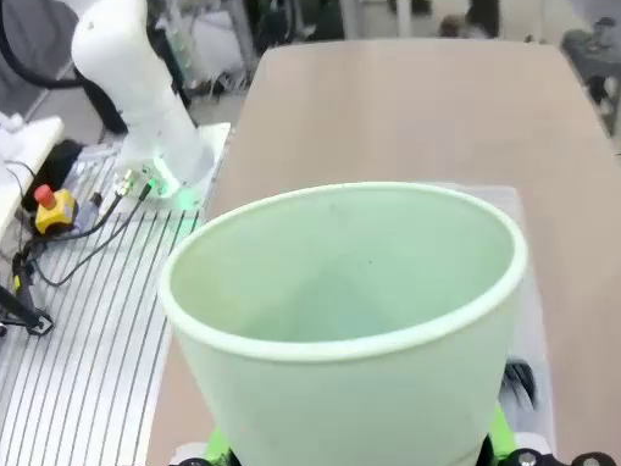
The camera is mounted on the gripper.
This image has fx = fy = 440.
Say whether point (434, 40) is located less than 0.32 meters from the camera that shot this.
no
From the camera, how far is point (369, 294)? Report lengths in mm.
around 146 millimeters
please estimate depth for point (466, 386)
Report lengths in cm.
around 7.6 centimeters
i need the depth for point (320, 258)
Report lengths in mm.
around 143 millimeters
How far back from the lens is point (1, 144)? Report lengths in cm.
around 85.7 centimeters
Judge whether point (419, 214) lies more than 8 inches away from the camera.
no
